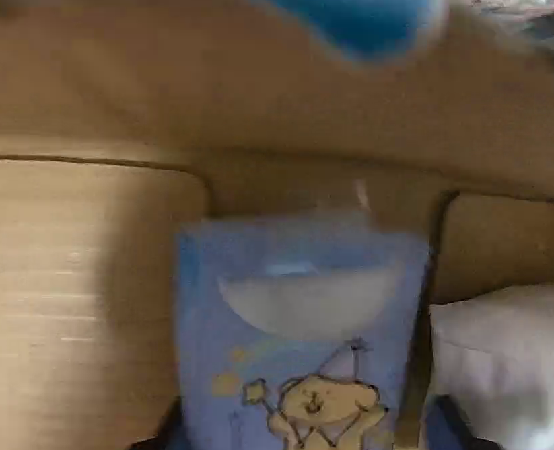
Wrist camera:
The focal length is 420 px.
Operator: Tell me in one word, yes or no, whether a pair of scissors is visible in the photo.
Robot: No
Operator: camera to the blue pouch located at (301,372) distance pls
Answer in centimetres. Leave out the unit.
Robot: 10.0
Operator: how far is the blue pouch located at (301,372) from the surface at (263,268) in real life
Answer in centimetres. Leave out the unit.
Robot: 2.9
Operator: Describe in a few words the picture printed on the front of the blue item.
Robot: A cartoon animal holding a wand
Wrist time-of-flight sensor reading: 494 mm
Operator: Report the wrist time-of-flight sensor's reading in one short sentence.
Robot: The wrist time-of-flight sensor reads 494 mm.
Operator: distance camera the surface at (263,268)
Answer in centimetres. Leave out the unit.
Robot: 9.4
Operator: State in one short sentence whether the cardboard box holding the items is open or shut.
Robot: The cardboard box is open.
